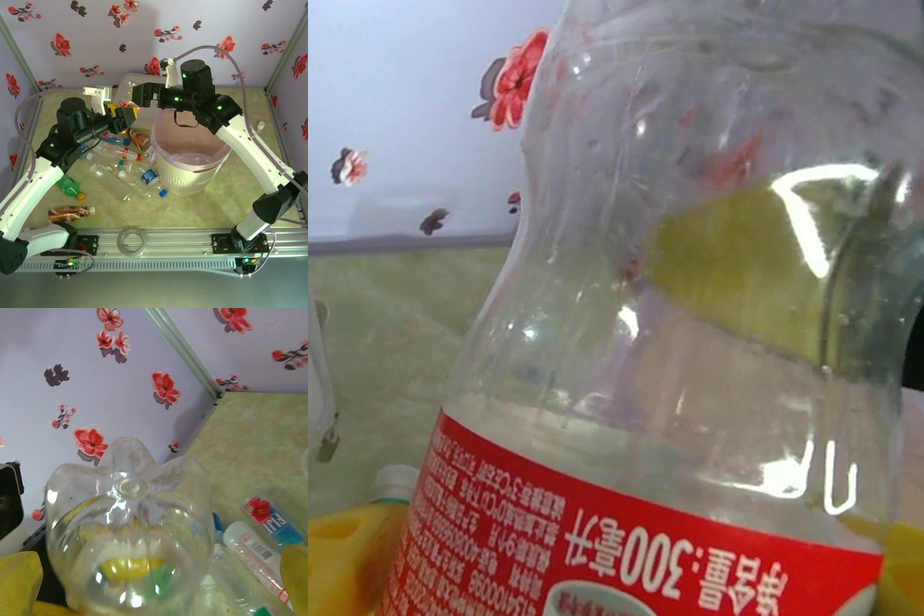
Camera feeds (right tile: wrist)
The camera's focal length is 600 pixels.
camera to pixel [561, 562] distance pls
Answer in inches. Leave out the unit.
2.4

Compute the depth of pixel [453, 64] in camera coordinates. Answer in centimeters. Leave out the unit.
57.5

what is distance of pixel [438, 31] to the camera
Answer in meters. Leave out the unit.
0.540

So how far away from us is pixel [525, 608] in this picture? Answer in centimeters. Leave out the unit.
6.1

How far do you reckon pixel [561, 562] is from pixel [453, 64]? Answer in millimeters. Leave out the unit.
599

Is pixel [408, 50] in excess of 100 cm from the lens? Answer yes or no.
No

